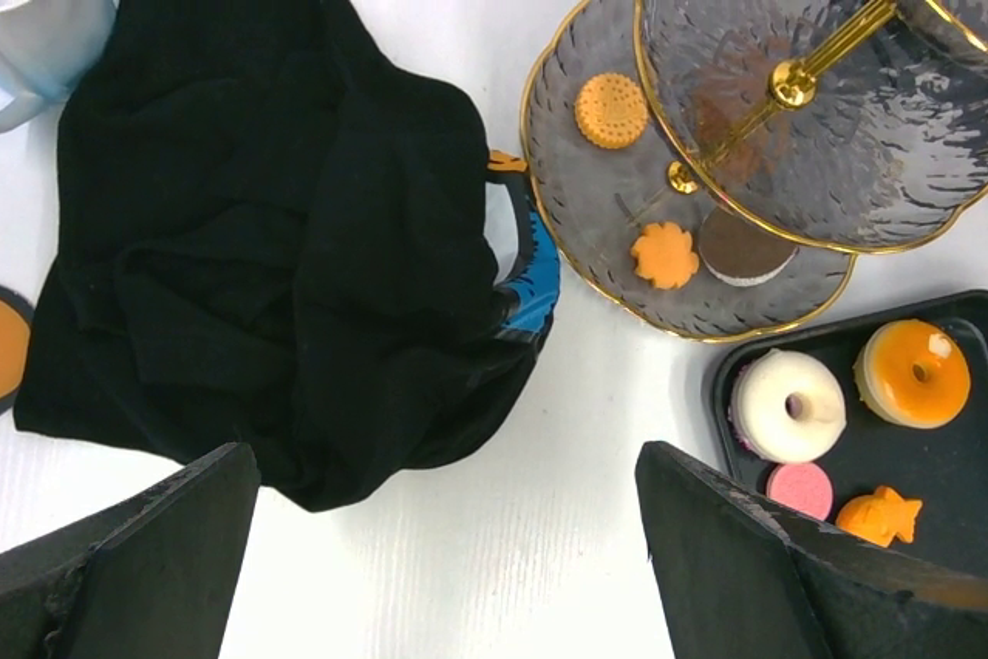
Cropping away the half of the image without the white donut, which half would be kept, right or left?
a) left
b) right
b
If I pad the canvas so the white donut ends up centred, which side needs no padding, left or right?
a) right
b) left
b
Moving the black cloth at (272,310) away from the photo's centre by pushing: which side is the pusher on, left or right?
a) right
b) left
a
